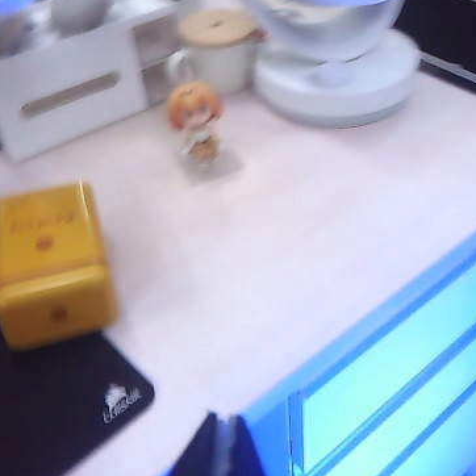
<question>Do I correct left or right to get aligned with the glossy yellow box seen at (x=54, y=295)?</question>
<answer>Left.</answer>
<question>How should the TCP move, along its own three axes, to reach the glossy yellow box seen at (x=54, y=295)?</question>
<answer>Left by 16.4 centimetres, then down by 20.9 centimetres, then forward by 28.5 centimetres.</answer>
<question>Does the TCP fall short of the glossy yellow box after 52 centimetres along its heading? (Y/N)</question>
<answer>N.</answer>
